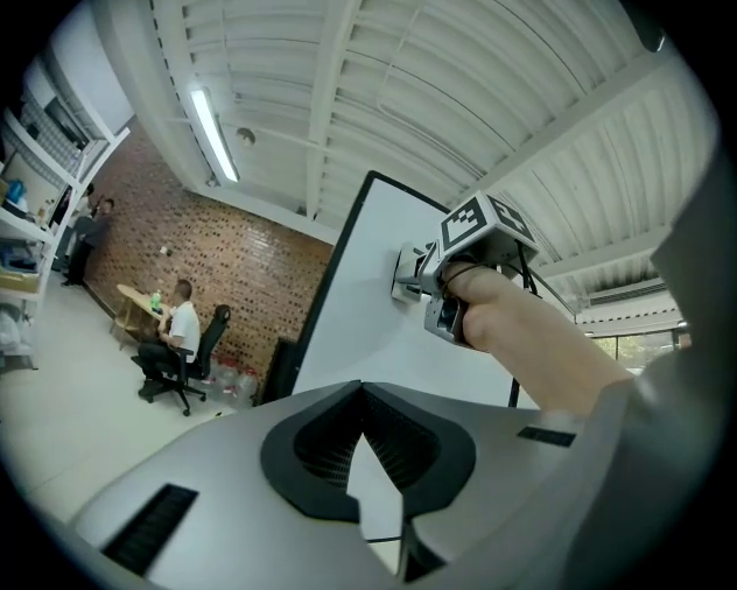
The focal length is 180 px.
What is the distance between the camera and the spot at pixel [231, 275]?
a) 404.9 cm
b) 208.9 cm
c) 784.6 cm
b
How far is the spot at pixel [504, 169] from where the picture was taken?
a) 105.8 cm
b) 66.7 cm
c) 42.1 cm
a
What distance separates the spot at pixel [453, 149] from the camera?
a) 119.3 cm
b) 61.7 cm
a
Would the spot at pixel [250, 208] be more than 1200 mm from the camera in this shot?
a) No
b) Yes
b
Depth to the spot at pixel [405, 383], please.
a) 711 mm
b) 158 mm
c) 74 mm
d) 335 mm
d
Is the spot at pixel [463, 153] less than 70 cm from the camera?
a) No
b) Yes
a
